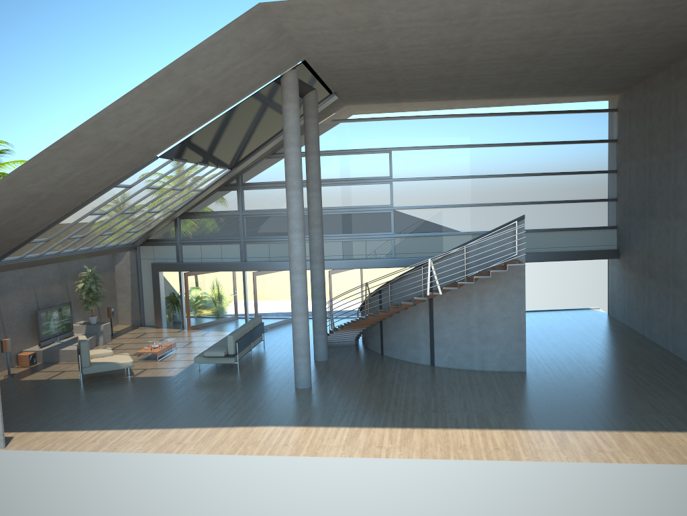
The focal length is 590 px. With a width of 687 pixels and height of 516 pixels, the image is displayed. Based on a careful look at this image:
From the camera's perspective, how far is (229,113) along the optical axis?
12999 millimetres

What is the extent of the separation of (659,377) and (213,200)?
1400cm

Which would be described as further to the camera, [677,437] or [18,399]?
[18,399]

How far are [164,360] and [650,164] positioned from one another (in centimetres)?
1424

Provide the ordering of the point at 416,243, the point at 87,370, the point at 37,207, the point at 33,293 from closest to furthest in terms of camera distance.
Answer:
the point at 37,207 → the point at 87,370 → the point at 33,293 → the point at 416,243

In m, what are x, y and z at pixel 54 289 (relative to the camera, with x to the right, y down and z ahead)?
(-8.72, 0.96, 17.96)

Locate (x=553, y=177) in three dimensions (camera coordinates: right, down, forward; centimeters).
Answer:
(669, -256, 1898)

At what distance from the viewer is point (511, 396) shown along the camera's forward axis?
39.9ft

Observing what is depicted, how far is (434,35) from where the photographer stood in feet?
36.8

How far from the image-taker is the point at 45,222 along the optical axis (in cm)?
1333

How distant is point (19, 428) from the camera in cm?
1137

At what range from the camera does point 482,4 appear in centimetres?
951

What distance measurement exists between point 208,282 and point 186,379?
6.89 meters

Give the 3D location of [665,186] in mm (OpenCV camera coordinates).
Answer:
(8218, -1825, 15199)

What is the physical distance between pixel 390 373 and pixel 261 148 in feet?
25.4

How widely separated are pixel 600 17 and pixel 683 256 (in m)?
6.72

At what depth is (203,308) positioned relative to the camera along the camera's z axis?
2060 centimetres

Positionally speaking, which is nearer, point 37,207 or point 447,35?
point 447,35

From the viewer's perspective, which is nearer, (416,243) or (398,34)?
(398,34)

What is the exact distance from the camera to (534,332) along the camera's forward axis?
17892 mm

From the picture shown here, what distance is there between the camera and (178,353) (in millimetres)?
16982

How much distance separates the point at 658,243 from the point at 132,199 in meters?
13.8

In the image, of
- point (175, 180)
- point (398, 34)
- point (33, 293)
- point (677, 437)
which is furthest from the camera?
point (33, 293)
